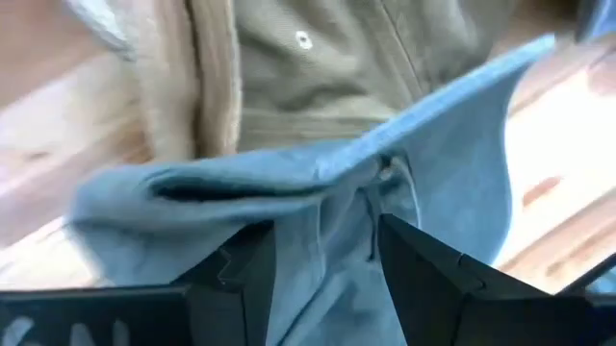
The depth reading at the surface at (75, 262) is 6in.
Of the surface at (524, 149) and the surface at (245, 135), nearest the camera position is the surface at (245, 135).
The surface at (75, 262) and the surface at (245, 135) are 4in apart.
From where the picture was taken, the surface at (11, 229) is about 5in away.
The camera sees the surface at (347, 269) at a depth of 7in.
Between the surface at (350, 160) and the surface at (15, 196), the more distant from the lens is the surface at (15, 196).
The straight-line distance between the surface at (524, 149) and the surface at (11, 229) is 12in.
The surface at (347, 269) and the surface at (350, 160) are 4in apart.
